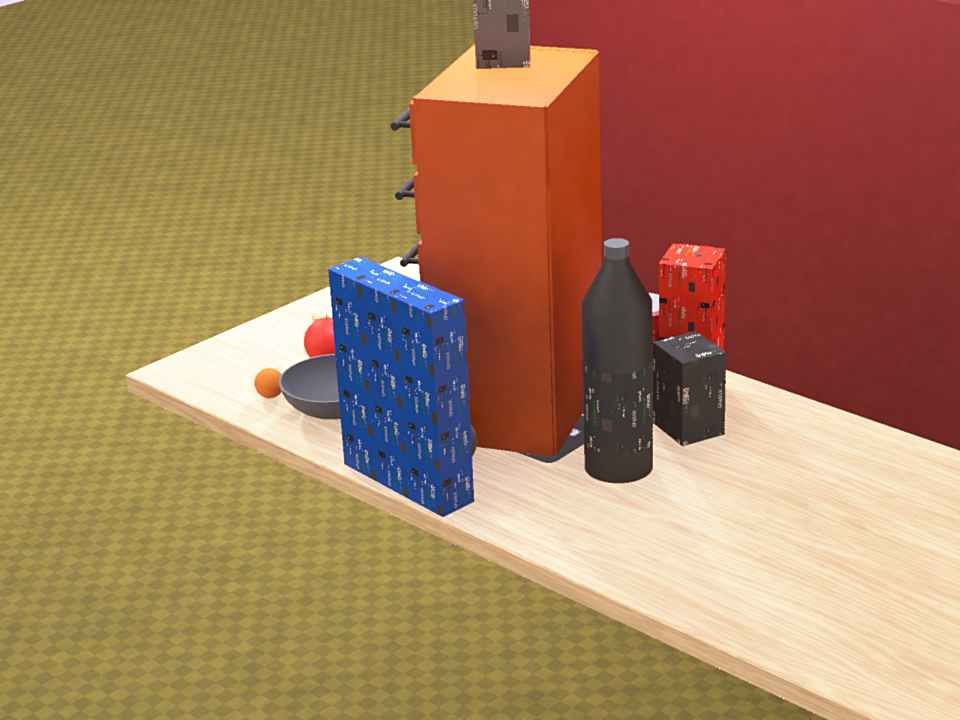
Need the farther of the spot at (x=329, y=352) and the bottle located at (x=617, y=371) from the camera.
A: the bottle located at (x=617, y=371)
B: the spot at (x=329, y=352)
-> B
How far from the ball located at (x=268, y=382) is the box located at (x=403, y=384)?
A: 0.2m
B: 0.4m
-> B
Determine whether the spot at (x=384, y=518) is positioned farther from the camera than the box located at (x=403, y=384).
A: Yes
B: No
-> A
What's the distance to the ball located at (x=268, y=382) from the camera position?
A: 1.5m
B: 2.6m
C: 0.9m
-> B
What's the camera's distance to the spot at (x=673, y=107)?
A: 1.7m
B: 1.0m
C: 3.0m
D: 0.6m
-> C
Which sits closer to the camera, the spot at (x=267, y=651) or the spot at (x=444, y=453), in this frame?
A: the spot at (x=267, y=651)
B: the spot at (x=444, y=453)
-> B
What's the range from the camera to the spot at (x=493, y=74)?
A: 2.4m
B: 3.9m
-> A
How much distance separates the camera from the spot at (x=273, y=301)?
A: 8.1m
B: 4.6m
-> B
